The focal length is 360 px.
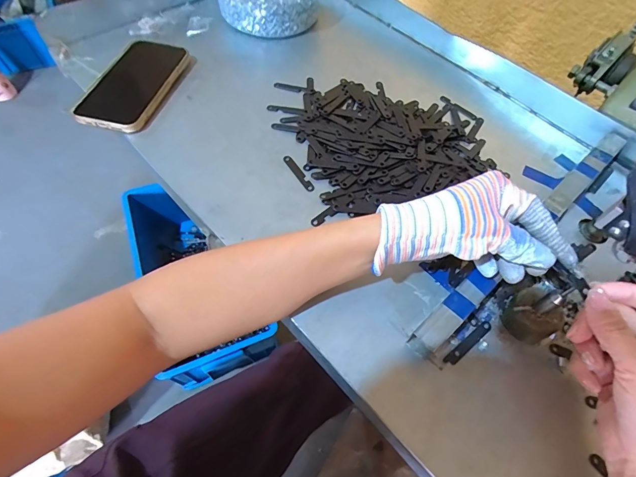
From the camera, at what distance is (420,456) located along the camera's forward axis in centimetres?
23.8

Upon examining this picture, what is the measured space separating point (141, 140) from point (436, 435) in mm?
387

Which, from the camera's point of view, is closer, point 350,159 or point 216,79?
point 350,159

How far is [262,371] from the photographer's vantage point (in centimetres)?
53.3

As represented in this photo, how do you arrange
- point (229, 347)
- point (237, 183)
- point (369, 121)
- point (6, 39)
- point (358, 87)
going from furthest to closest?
point (6, 39)
point (229, 347)
point (358, 87)
point (369, 121)
point (237, 183)

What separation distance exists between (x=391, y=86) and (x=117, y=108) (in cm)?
34.7

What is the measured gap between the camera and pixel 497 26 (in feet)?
3.51

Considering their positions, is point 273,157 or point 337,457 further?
point 337,457

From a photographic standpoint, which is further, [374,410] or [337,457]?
[337,457]

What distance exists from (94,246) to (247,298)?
1.32 m

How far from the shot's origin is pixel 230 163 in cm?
36.8

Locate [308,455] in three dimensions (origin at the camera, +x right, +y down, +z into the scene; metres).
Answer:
(-0.023, 0.583, 0.965)

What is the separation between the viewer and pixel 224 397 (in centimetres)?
50.0

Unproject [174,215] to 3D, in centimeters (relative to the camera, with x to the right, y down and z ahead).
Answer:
(-48.3, -7.8, 124.3)

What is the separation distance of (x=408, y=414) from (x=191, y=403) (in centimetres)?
36.1

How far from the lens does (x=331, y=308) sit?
0.974ft

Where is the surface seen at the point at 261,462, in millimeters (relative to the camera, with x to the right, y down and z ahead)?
(-75, 303, 491)

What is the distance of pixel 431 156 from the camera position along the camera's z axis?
37.1 cm

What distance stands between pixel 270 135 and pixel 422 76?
223mm

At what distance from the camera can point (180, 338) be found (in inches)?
10.31

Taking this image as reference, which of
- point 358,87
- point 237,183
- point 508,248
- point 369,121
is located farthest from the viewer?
point 358,87

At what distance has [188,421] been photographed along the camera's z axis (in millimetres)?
472

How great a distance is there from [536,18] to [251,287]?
47.23 inches
